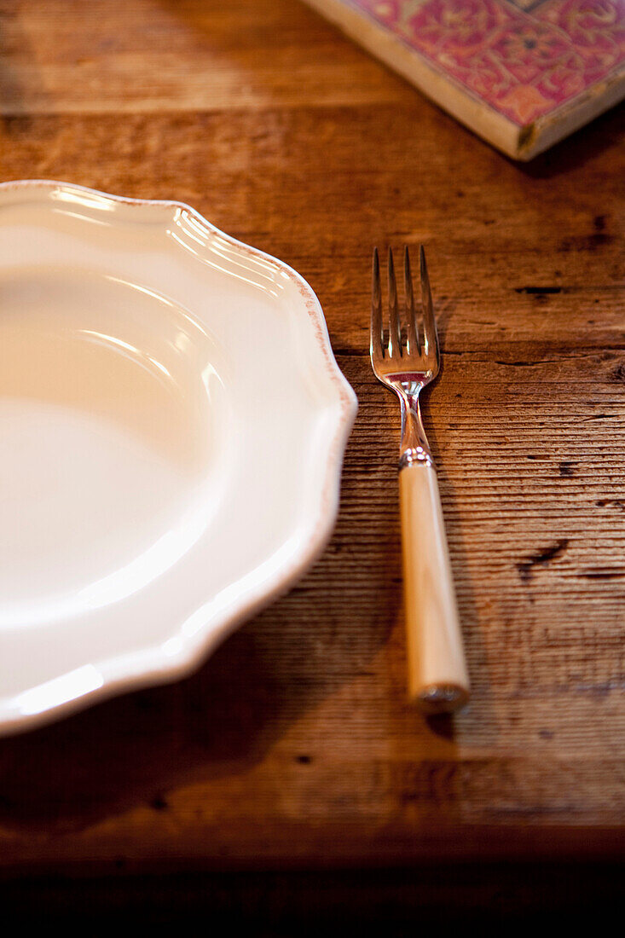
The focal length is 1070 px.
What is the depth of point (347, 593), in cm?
39.3
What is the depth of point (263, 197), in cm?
51.3
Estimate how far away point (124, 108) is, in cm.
55.4
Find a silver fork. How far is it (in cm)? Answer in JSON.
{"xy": [419, 497], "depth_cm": 38.8}
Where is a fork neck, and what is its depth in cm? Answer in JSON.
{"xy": [412, 431], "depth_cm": 41.8}
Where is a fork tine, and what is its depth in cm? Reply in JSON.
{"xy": [428, 310], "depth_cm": 45.9}
